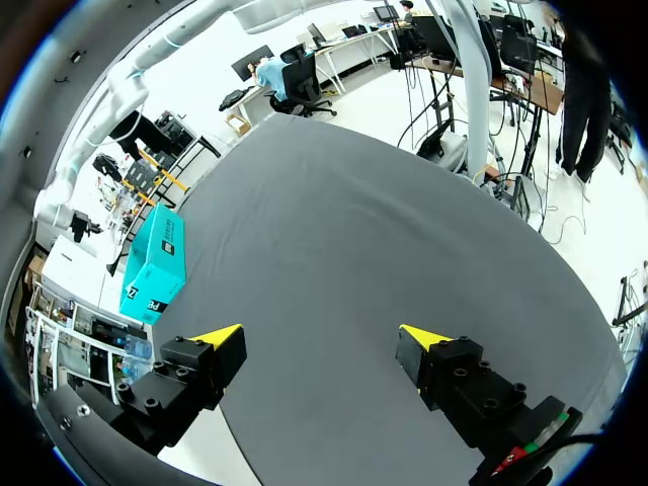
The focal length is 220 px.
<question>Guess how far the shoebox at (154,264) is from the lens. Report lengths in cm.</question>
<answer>48.2 centimeters</answer>
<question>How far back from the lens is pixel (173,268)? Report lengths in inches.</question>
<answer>22.0 inches</answer>
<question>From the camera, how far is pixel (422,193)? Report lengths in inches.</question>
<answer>14.0 inches</answer>
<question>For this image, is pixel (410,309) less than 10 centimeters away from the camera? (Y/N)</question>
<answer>N</answer>
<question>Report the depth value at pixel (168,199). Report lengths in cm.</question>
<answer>282.7 centimeters</answer>
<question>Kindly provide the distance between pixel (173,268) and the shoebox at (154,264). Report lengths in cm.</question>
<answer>8.2 centimeters</answer>
